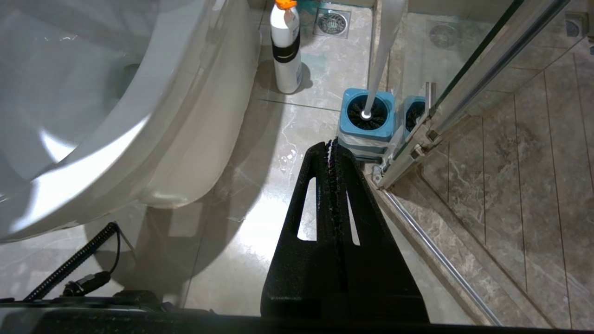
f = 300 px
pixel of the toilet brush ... (369,100)
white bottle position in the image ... (285,51)
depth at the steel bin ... not in view
